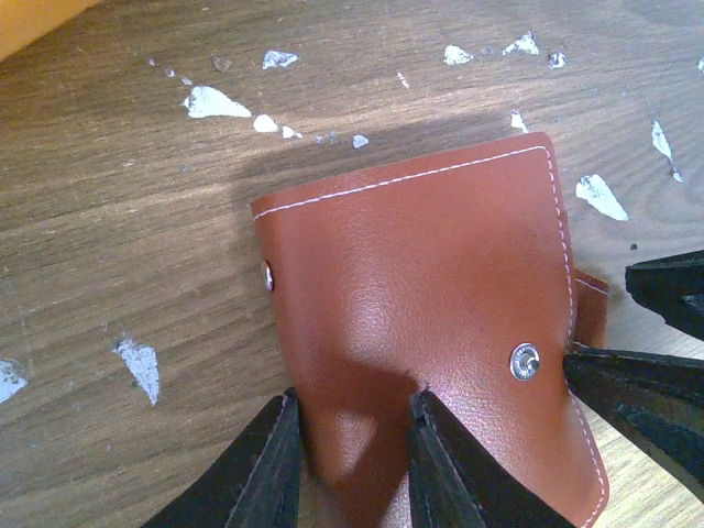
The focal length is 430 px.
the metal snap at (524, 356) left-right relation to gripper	right
